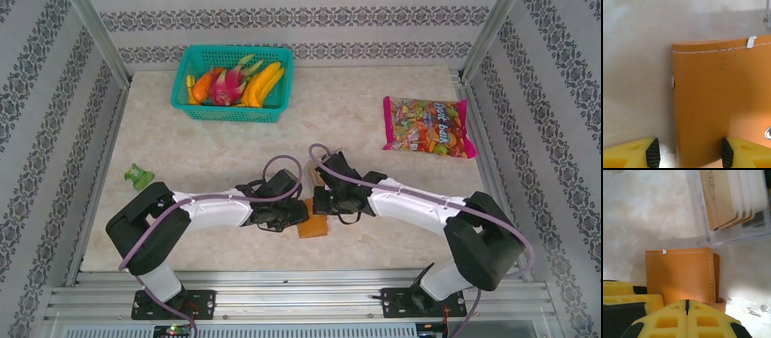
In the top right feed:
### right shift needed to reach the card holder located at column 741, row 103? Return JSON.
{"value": true}

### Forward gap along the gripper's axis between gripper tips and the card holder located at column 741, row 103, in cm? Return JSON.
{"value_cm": 0.8}

